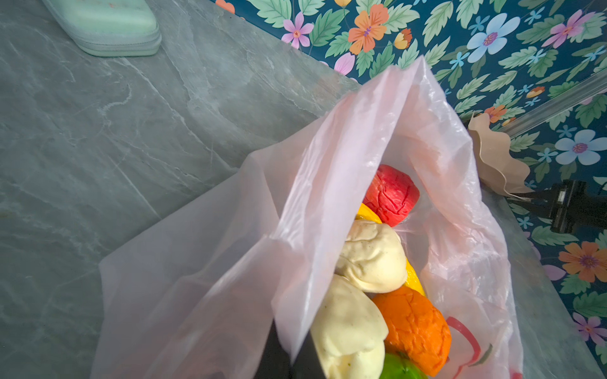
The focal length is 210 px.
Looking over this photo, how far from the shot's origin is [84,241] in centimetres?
14.1

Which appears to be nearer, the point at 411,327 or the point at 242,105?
the point at 411,327

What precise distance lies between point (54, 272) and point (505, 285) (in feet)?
1.177

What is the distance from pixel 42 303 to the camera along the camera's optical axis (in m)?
0.121

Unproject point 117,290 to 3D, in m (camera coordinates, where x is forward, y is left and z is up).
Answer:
(0.139, 0.114, -0.060)

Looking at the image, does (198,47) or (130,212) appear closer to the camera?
(130,212)

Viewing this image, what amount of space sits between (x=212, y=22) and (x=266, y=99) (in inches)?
5.43

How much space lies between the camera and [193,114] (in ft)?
0.733

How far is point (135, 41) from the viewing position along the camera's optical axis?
7.90 inches

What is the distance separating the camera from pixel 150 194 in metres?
0.172

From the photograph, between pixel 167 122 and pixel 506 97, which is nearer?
pixel 167 122

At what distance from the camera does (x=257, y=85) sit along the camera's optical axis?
29.4 centimetres

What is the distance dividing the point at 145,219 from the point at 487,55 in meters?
0.700

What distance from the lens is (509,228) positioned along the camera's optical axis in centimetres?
53.1

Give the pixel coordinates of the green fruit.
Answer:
[399,369]

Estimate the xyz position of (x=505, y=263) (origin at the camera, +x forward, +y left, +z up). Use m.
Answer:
(0.202, -0.205, -0.064)

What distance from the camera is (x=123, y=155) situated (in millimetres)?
174

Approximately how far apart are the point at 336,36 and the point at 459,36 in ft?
0.847
